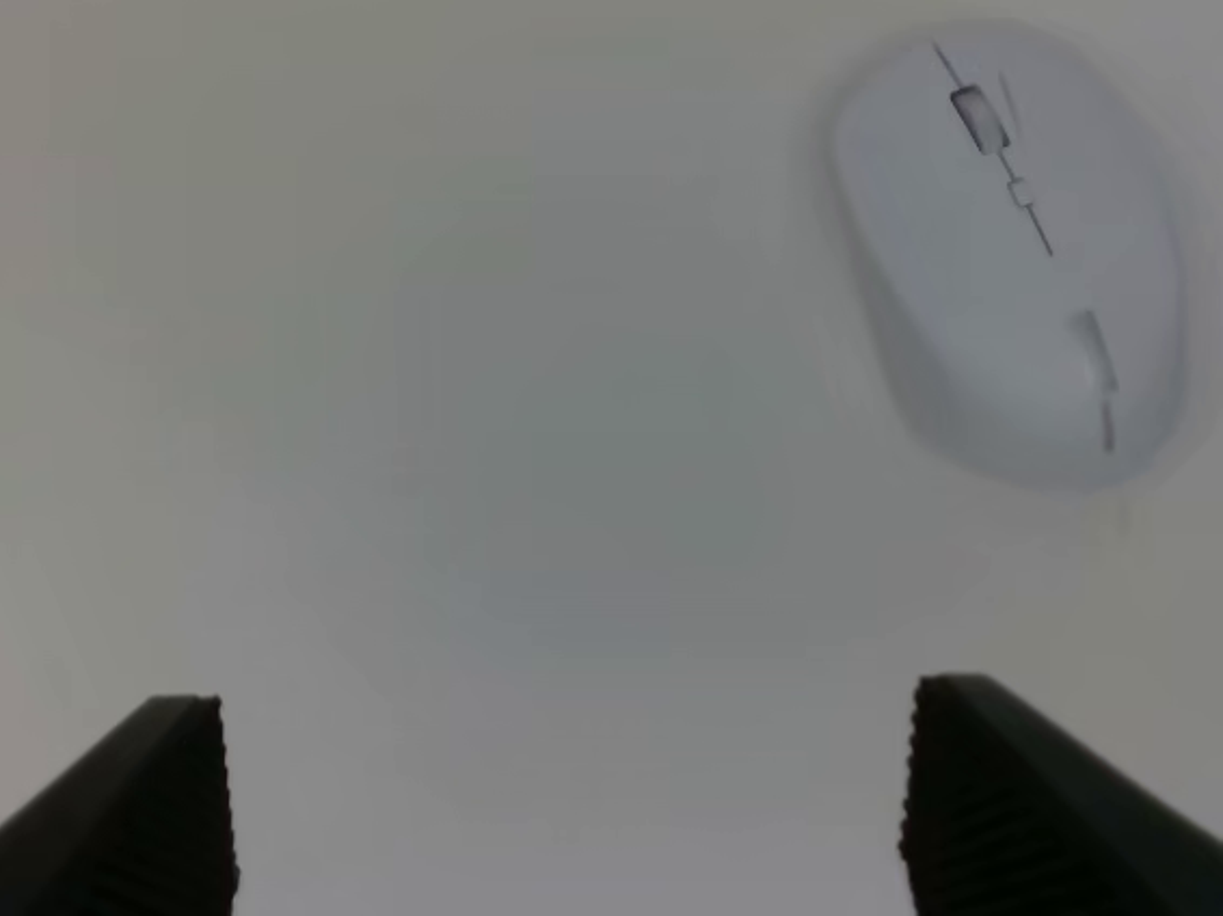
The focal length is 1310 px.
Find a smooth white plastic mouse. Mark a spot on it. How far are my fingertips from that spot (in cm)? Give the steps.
Where the fingertips would meet: pixel (580, 725), depth ≈ 12.4 cm
Smooth white plastic mouse: pixel (1003, 182), depth ≈ 27.4 cm
Forward = object depth − fingertip depth = 27.4 − 12.4 = 15.0 cm
Right of the fingertips ≈ 9.2 cm
Down from the fingertips ≈ -7.7 cm
Straight-line distance = √(forward² + right² + down²) = √(15.0² + 9.2² + (-7.7)²) = 19.2 cm
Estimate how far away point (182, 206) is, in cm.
29.9
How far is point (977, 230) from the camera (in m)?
0.27
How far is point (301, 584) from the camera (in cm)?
29.6
